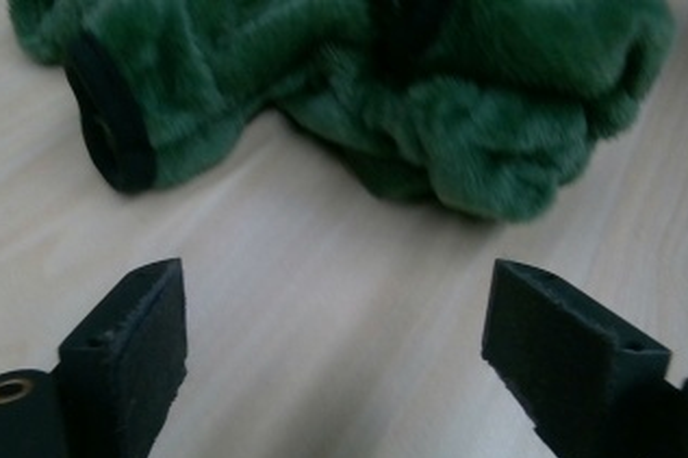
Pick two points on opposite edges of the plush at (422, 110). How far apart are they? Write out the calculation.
True size ≈ 16.6 cm
Edges: (81, 110), (636, 110)
Apparent size = 636 − 81 = 555 px
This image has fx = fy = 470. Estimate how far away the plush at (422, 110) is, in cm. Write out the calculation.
Depth = focal length × true size / apparent size = 470 × 16.6 / 555 = 14.1 cm
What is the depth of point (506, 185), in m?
0.140
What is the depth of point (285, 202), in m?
0.169
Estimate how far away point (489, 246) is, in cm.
16.6
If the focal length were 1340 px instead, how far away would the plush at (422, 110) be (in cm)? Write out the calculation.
Depth = focal length × true size / apparent size = 1340 × 16.6 / 555 = 40.1 cm
